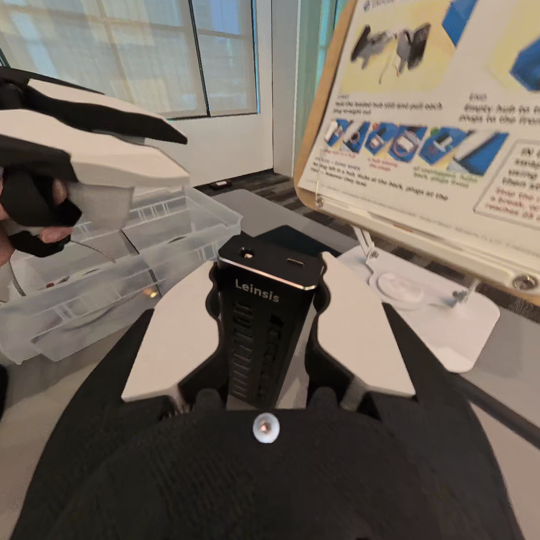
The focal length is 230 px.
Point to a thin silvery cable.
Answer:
[93,248]

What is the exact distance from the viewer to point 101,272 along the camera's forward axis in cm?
24.5

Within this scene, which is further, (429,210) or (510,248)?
(429,210)

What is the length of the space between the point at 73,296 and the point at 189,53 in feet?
10.027

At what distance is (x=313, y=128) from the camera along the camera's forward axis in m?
0.293

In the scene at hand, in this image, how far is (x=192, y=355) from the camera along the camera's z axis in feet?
0.232

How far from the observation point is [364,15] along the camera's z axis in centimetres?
23.3

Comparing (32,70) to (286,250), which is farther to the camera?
(32,70)

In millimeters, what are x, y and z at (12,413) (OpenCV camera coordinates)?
(-257, 143, 226)

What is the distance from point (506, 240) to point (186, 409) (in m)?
0.242

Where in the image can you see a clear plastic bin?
[175,242]

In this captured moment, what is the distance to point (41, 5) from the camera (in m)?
1.612

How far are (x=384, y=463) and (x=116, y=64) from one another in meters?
2.990

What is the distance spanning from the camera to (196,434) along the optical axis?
0.161ft

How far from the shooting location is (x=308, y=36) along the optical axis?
264.3cm

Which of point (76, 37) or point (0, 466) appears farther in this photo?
point (76, 37)

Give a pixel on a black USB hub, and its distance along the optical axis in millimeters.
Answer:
[263,321], 125 millimeters

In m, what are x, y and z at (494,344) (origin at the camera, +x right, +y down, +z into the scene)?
(0.275, 0.092, 0.279)

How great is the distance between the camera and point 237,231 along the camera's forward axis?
0.346 metres

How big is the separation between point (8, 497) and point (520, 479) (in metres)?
0.409
